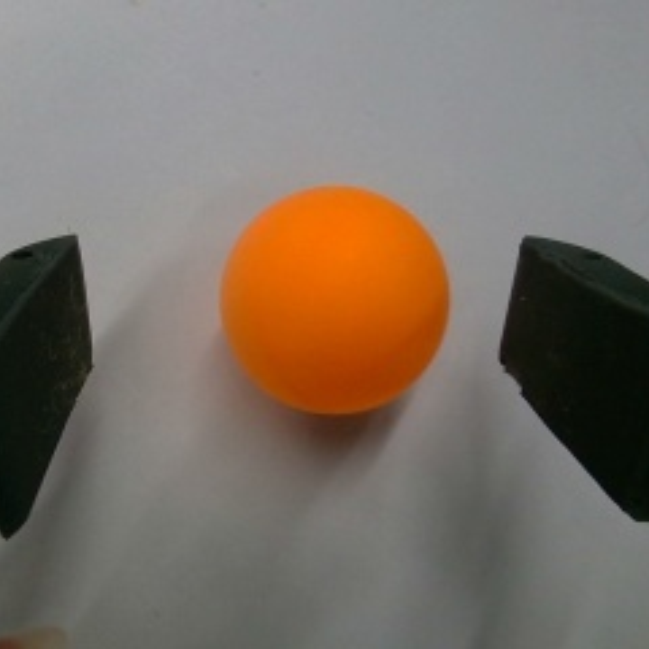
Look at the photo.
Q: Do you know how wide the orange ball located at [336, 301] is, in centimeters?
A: around 3.8 centimeters
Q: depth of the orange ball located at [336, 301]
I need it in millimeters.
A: around 88 millimeters
